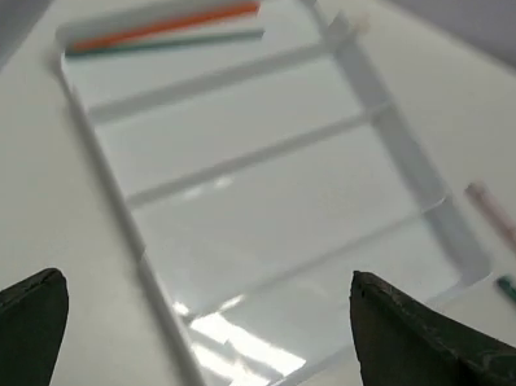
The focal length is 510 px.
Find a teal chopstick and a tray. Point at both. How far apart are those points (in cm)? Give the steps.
Teal chopstick: at (507, 284), depth ≈ 46.9 cm
Tray: at (265, 167), depth ≈ 44.8 cm
Offset across the image ≈ 25.0 cm
Depth offset = 46.9 − 44.8 = 2.1 cm
Distance = √(offset across the image² + depth offset²) = √(25.0² + 2.1²) = 25.1 cm
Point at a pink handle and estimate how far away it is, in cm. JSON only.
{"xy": [484, 200], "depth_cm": 49.4}
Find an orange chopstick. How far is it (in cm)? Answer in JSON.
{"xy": [250, 8], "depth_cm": 49.7}
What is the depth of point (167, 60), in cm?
46.2
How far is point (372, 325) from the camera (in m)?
0.12
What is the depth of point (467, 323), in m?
0.45
